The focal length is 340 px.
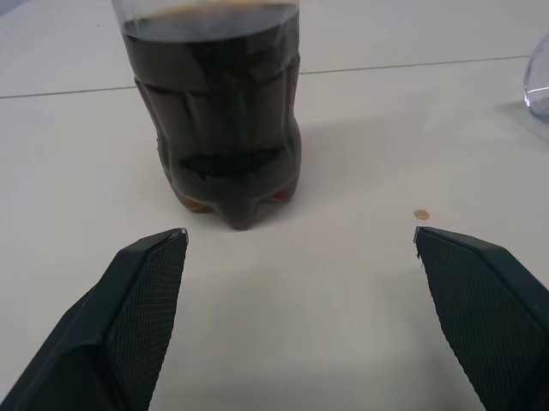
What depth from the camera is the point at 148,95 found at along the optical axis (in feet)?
0.372

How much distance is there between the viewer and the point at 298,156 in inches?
5.98

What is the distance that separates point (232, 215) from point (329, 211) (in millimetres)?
48

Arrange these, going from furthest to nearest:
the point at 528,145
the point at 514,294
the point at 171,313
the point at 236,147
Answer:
the point at 528,145 → the point at 236,147 → the point at 171,313 → the point at 514,294

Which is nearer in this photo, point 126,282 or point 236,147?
point 126,282

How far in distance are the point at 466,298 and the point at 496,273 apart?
0.011 metres

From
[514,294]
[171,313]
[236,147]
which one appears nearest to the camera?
[514,294]

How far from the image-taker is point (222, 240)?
152mm

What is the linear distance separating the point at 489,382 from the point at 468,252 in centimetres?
2.7

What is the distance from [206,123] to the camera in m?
0.114

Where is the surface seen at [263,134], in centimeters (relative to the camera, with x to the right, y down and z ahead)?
(-0.5, -2.7, 12.5)

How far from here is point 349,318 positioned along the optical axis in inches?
4.69

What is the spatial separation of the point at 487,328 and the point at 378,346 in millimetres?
46

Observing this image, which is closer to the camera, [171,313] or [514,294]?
[514,294]

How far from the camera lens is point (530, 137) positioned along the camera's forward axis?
7.59 inches

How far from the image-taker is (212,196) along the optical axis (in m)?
0.133

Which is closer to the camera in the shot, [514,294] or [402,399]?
[514,294]

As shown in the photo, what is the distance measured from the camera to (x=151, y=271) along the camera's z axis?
0.074 m

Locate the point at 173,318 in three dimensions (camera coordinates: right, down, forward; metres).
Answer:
(-0.027, 0.029, 0.088)

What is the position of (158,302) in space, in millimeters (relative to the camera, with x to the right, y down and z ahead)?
(-27, 22, 77)

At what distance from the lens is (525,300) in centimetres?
6.1

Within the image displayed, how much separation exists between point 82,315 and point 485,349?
7.9cm
